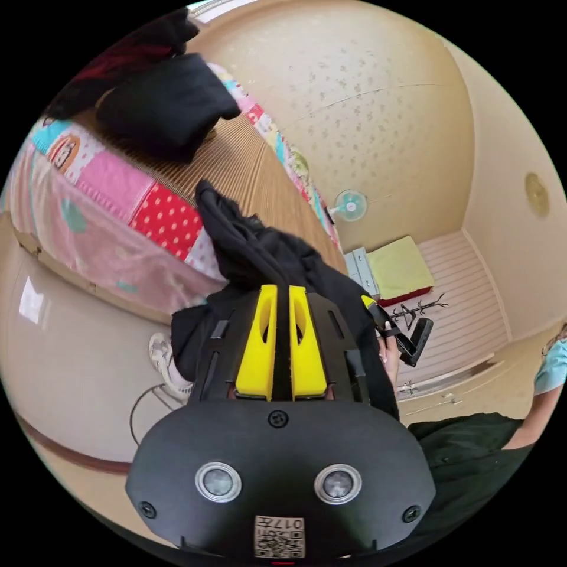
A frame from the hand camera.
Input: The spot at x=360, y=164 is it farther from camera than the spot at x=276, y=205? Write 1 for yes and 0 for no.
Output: 1
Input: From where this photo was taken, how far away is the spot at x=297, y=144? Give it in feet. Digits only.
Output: 4.1
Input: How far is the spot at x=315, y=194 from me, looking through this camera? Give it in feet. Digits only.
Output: 4.8
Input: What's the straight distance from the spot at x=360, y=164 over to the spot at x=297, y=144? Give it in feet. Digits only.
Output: 2.3
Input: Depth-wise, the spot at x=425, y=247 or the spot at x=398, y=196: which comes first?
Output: spot at x=398, y=196
